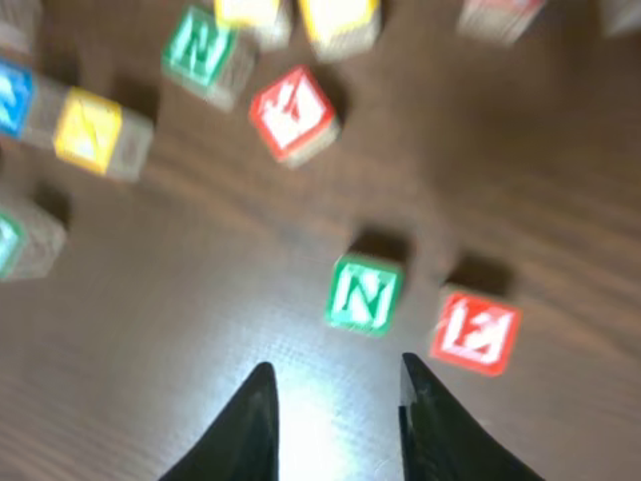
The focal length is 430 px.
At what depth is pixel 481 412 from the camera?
0.215 metres

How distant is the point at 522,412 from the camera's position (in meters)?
0.212

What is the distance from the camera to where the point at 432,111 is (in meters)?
0.216

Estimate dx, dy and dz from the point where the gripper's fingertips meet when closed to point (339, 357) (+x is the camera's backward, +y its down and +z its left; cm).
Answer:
(-13.1, 2.7, -0.9)

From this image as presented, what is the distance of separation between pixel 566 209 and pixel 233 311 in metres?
0.177

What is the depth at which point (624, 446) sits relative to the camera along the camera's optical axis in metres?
0.205

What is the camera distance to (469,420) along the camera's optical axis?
0.067 metres

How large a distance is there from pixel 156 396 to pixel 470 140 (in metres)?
0.217

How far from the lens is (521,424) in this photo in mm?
212

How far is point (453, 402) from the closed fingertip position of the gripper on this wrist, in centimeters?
3.2

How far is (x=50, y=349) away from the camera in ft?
0.832

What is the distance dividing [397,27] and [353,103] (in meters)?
0.044

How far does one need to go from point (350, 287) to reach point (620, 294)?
13.1 centimetres

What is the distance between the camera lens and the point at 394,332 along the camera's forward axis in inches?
8.72

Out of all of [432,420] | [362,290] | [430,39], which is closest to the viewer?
[432,420]

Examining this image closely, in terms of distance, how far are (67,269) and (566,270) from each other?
26.9 centimetres

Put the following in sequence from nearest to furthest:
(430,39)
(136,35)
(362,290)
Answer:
(362,290), (430,39), (136,35)

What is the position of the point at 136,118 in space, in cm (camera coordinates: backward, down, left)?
(-22.5, -6.3, 9.5)

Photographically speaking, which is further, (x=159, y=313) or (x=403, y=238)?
(x=159, y=313)

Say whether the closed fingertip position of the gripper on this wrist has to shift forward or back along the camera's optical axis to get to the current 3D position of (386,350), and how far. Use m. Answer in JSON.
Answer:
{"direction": "forward", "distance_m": 0.127}

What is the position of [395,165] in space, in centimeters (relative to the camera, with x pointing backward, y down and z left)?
(-22.0, -3.8, -3.8)

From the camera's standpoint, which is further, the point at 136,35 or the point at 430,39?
the point at 136,35

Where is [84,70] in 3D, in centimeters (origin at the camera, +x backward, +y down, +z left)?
(-24.6, -9.7, 13.4)

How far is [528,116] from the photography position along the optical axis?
20.9cm

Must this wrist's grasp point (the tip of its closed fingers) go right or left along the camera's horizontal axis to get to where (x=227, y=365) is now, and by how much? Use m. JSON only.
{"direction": "left", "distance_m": 0.052}

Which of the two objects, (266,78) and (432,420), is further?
(266,78)

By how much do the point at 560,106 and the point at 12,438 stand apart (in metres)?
0.355
